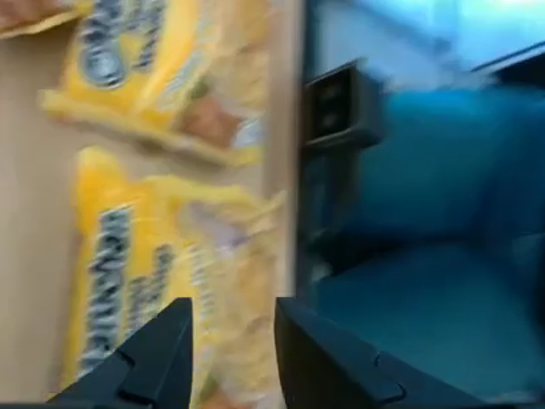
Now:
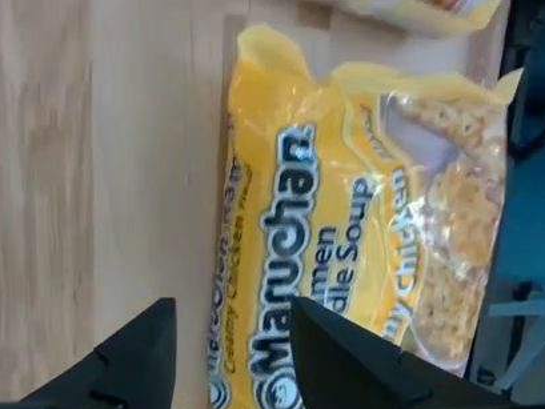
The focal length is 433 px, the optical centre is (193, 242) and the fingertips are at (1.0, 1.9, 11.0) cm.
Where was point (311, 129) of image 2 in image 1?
[127, 212]
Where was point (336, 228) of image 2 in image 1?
[144, 279]
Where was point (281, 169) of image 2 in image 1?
[103, 235]
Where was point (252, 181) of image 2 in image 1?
[82, 244]
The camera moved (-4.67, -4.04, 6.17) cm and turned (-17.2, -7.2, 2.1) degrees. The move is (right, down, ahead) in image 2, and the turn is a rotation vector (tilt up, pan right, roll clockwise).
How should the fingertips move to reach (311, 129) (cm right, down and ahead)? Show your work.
In image 1: (127, 212)
Lens distortion: small
Without the rotation = (127, 212) rotated by (17.2, 7.2, -2.1) degrees = (176, 77)
Shift in x = 176 - 311 = -135 px
Pixels from centre = 176 - 193 = -17 px
Depth = (focal length * move right - pixels from centre * move ahead) / shift = (433 * (-4.67) - (-17) * 6.17) / (-135) = (-2022.11 - (-104.89)) / (-135) = -1917.22 / (-135) = 14.2 cm
Right of the camera = (x - centre x) * depth / focal length = (311 - 193) * 14.2 / 433 = 3.9 cm
Down from the camera = (y - centre y) * depth / focal length = (129 - 242) * 14.2 / 433 = -3.7 cm
From the fingertips = (right, down, depth) - fingertips = (3.9, -3.7, 14.2) - (1.0, 1.9, 11.0) = (2.9, -5.6, 3.2) cm
Between the fingers? no
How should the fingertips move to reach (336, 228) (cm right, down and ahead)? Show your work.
In image 1: (144, 279)
Lens distortion: small
Without the rotation = (144, 279) rotated by (17.2, 7.2, -2.1) degrees = (198, 148)
Shift in x = 198 - 336 = -138 px
Pixels from centre = 198 - 193 = 5 px
Depth = (focal length * move right - pixels from centre * move ahead) / shift = (433 * (-4.67) - 5 * 6.17) / (-138) = (-2022.11 - 30.85) / (-138) = -2052.96 / (-138) = 14.9 cm
Right of the camera = (x - centre x) * depth / focal length = (336 - 193) * 14.9 / 433 = 4.9 cm
Down from the camera = (y - centre y) * depth / focal length = (228 - 242) * 14.9 / 433 = -0.5 cm
From the fingertips = (right, down, depth) - fingertips = (4.9, -0.5, 14.9) - (1.0, 1.9, 11.0) = (3.9, -2.4, 3.9) cm
Between the fingers? no
